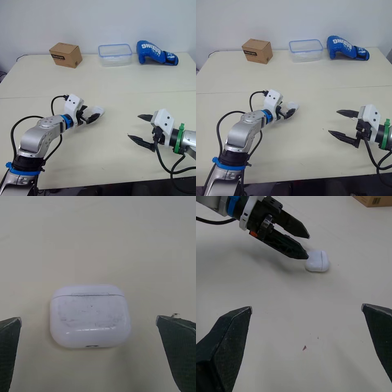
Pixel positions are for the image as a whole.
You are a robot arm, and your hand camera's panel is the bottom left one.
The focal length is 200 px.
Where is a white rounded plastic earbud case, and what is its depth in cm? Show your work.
Location: (90, 315)
Edge pixels: (50, 317), (129, 315)
Size in pixels = sqrt((129 - 50)**2 + (317 - 315)**2) = 79 px
Real size ~ 4.9 cm
Distance = focal length * real size / size in pixels = 200 * 4.9 / 79 = 12.4 cm
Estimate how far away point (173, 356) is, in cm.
8.3
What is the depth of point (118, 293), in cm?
13.0
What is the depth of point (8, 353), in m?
0.081
